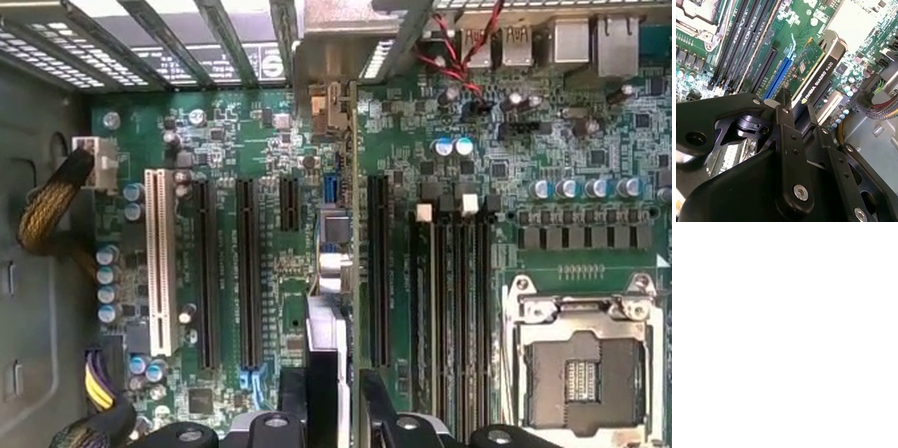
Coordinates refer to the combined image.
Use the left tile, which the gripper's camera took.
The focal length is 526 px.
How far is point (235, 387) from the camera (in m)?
0.252
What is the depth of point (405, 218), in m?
0.245
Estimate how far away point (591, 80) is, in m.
0.221
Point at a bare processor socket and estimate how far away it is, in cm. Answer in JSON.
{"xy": [586, 364], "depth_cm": 24.4}
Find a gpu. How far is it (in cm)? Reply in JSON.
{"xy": [326, 345], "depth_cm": 15.3}
